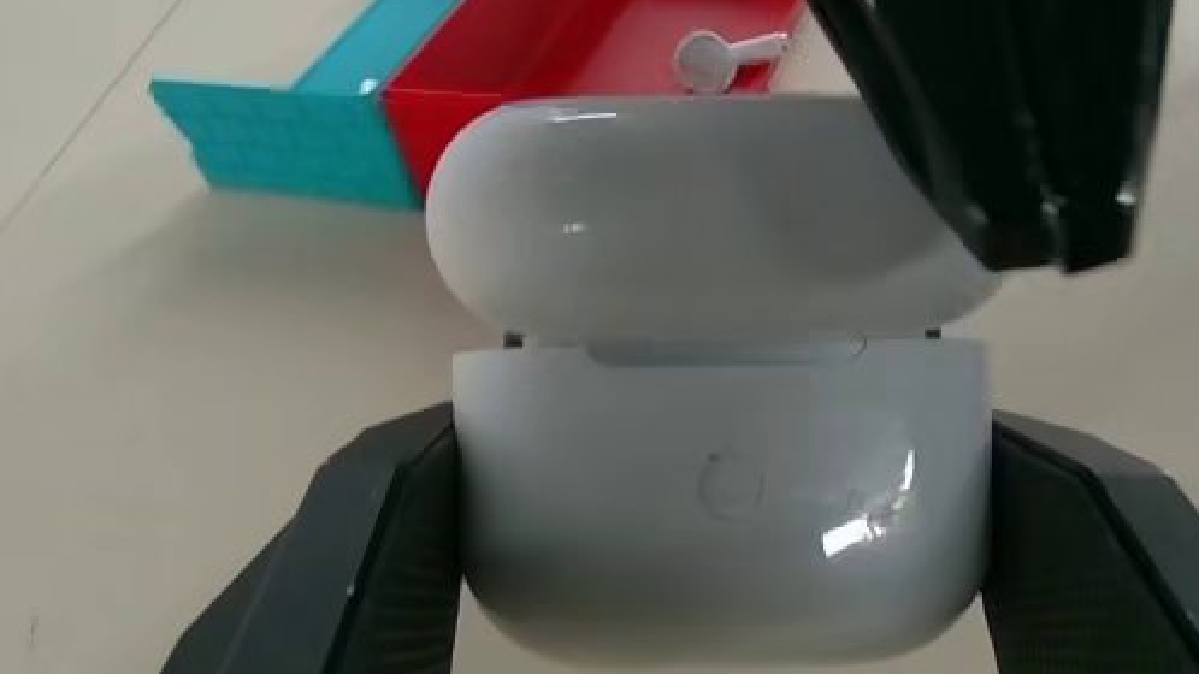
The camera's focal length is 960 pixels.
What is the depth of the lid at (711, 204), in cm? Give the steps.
True size ≈ 2.1 cm
Edges: (709, 97), (714, 340)
Apparent size = √((714 - 709)² + (340 - 97)²) = 243 px
Depth = focal length · true size / apparent size = 960 · 2.1 / 243 = 8.3 cm
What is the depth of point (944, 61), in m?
0.061
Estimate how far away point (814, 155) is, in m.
0.080
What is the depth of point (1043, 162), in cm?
6.1
